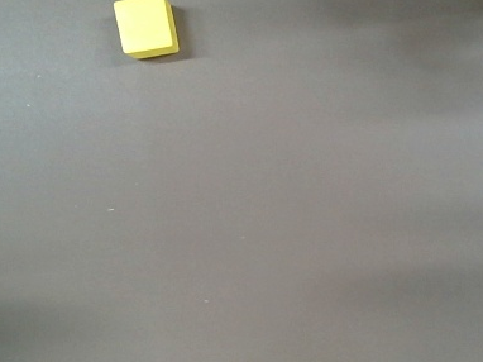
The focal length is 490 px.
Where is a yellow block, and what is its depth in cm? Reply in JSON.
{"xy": [146, 20], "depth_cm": 46.2}
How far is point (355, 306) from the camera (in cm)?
57.4
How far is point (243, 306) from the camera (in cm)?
57.6
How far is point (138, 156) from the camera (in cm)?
54.1
